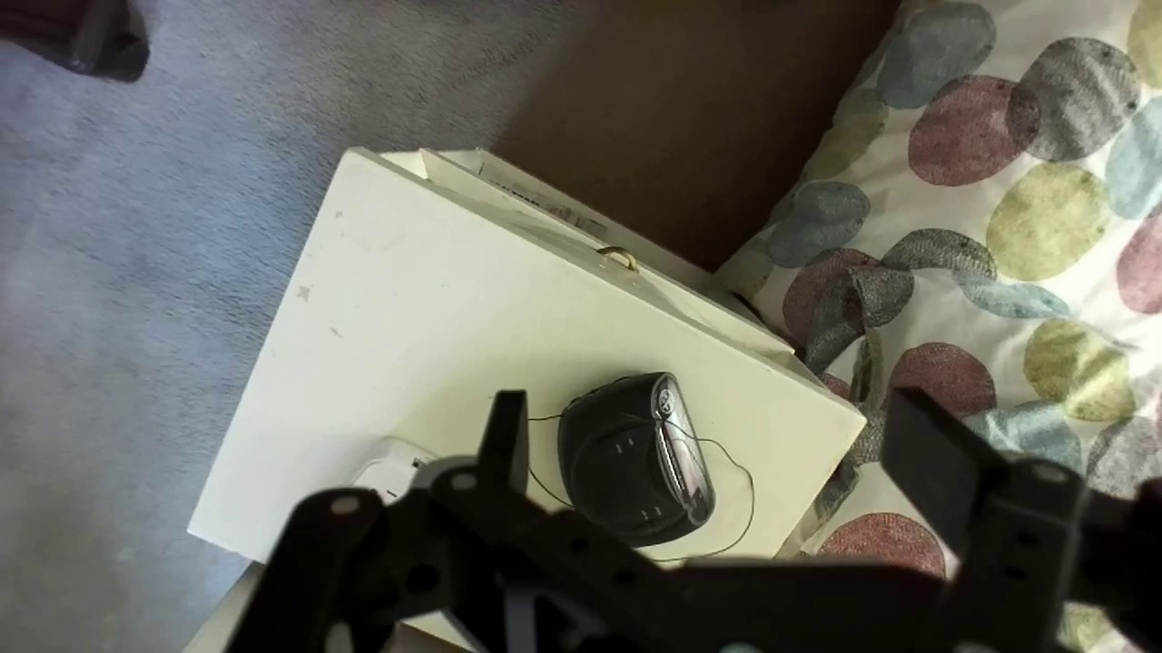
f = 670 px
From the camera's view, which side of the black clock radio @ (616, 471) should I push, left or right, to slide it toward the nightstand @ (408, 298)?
right
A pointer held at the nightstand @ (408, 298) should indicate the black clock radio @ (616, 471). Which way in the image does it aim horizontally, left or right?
right
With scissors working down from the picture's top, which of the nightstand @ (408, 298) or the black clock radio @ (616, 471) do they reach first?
the nightstand
